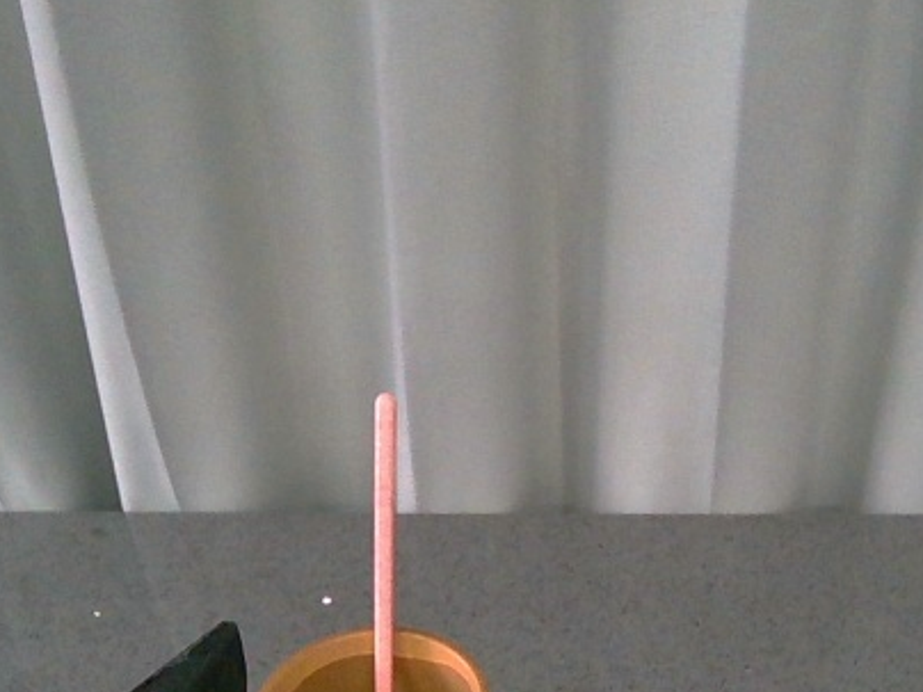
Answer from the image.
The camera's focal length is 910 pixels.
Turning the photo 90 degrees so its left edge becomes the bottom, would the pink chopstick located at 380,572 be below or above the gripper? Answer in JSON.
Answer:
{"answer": "below"}
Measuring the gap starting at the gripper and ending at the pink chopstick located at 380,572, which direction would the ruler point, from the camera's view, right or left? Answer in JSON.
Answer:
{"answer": "left"}
